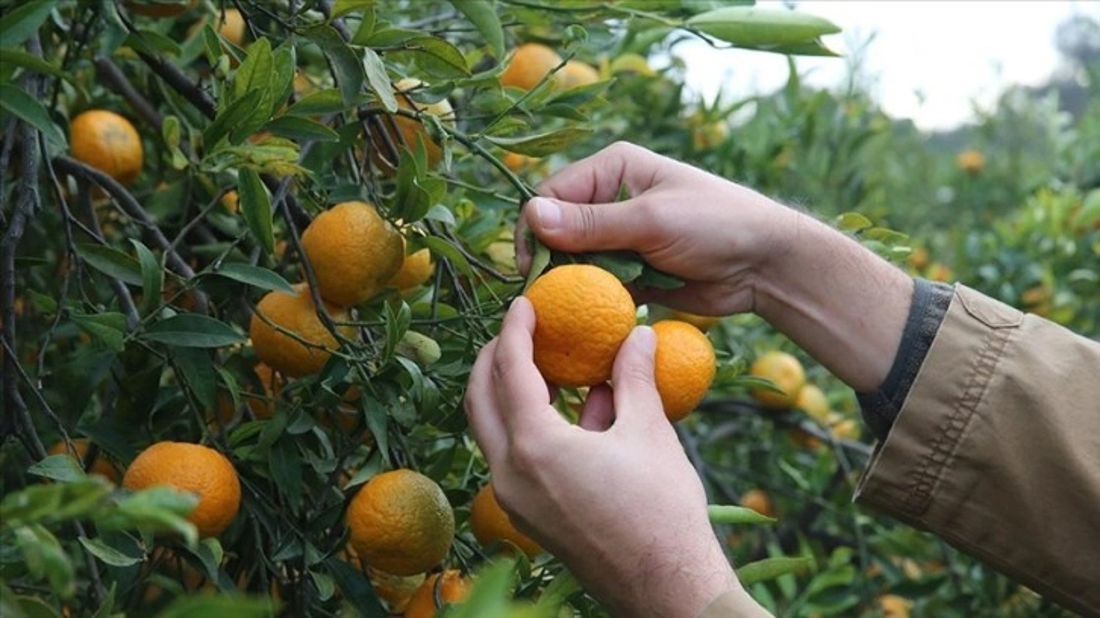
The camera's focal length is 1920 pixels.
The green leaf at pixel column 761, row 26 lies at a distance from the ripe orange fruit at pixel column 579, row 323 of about 23.9 cm.
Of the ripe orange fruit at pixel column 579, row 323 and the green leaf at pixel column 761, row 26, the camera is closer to the ripe orange fruit.
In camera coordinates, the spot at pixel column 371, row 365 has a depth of 93.9 cm.
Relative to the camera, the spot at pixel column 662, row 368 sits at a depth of 91.6 cm.
